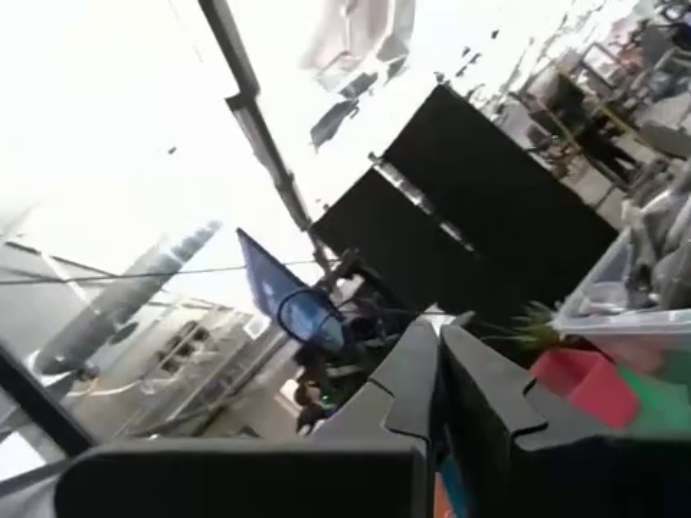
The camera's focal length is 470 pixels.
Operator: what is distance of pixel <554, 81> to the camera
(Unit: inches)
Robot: around 142.7 inches
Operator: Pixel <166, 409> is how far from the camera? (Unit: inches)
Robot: around 166.0 inches
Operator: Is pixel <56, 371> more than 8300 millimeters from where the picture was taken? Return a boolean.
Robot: false
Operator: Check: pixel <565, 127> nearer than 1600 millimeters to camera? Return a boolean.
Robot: false
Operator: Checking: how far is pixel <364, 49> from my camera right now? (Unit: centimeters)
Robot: around 336.1 centimeters
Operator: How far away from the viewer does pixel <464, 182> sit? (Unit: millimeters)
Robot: around 2403 millimeters
